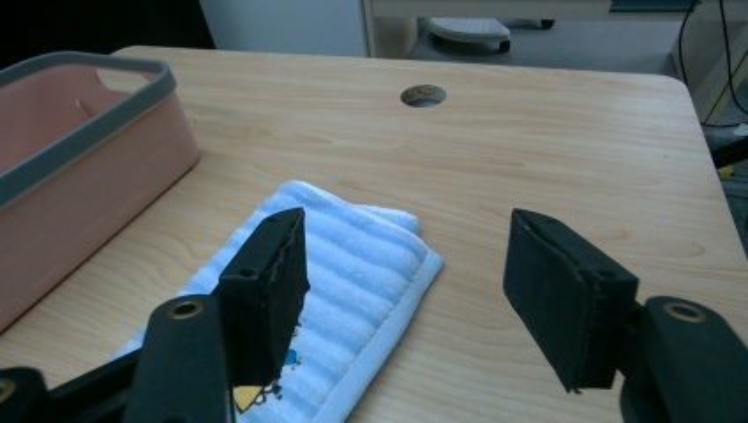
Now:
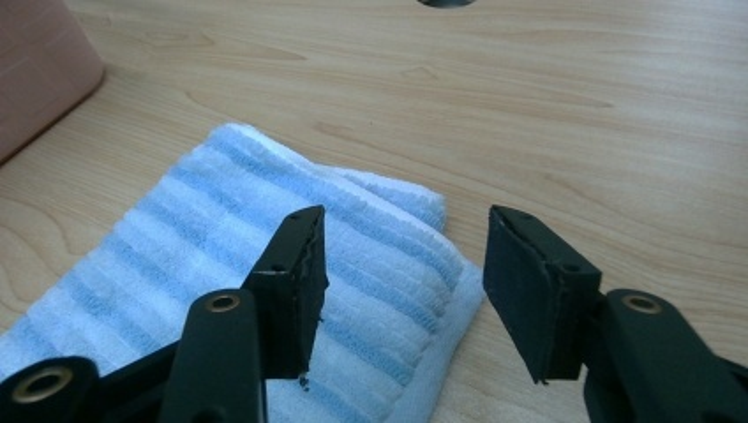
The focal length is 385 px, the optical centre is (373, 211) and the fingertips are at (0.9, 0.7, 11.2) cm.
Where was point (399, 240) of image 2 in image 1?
[392, 237]
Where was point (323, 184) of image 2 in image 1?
[348, 211]
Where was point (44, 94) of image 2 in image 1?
[170, 168]
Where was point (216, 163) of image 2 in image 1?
[287, 201]
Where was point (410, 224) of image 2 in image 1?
[397, 229]
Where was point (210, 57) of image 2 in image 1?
[268, 142]
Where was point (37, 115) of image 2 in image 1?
[164, 181]
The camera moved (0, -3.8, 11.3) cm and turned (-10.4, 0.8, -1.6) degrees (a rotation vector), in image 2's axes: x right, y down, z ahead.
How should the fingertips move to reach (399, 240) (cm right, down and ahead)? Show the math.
Same point in image 1: (392, 237)
Lens distortion: small
With the camera's turn undone = (392, 237) rotated by (10.4, -0.8, 1.6) degrees = (387, 167)
Parallax in y = 167 - 240 = -73 px
Pixels from centre = 167 - 211 = -44 px
Depth = (focal length · move down - pixels from centre · move ahead) / parallax = (385 · (-3.8) - (-44) · 11.3) / (-73) = (-1463 - (-497.2)) / (-73) = -965.8 / (-73) = 13.2 cm
Right of the camera = (x - centre x) · depth / focal length = (399 - 373) · 13.2 / 385 = 0.9 cm
Down from the camera = (y - centre y) · depth / focal length = (240 - 211) · 13.2 / 385 = 1.0 cm
From the fingertips = (right, down, depth) - fingertips = (0.9, 1.0, 13.2) - (0.9, 0.7, 11.2) = (0.0, 0.3, 2.0) cm
Between the fingers? no
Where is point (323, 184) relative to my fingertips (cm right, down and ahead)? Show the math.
Same point in image 1: (348, 211)
Lens distortion: small
With the camera's turn undone = (348, 211) rotated by (10.4, -0.8, 1.6) degrees = (343, 140)
Parallax in y = 140 - 184 = -44 px
Pixels from centre = 140 - 211 = -71 px
Depth = (focal length · move down - pixels from centre · move ahead) / parallax = (385 · (-3.8) - (-71) · 11.3) / (-44) = (-1463 - (-802.3)) / (-44) = -660.7 / (-44) = 15.0 cm
Right of the camera = (x - centre x) · depth / focal length = (323 - 373) · 15.0 / 385 = -1.9 cm
Down from the camera = (y - centre y) · depth / focal length = (184 - 211) · 15.0 / 385 = -1.1 cm
From the fingertips = (right, down, depth) - fingertips = (-1.9, -1.1, 15.0) - (0.9, 0.7, 11.2) = (-2.8, -1.8, 3.8) cm
Between the fingers? no
